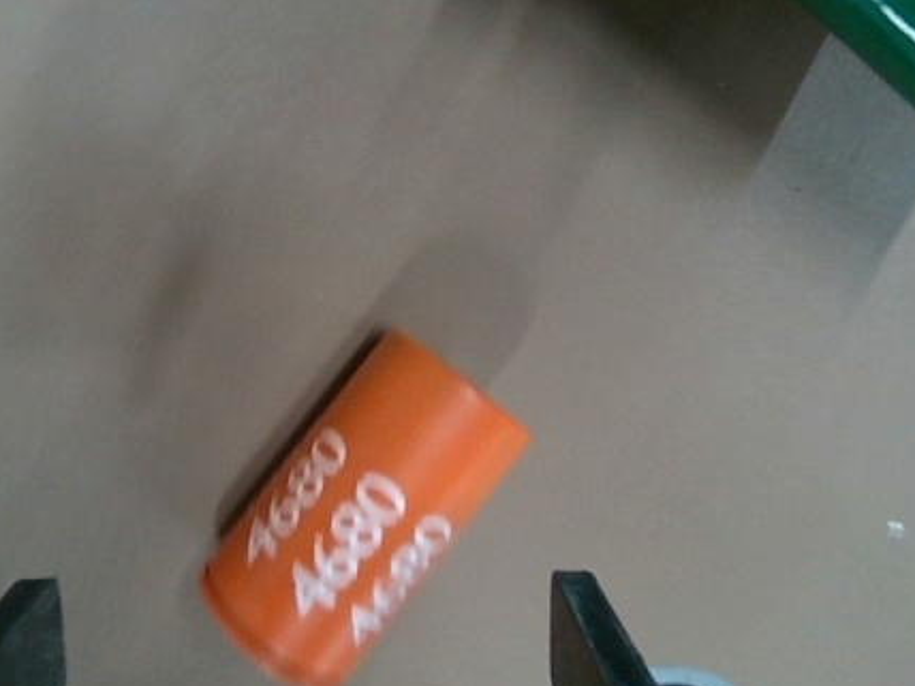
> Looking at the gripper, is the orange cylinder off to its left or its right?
Right
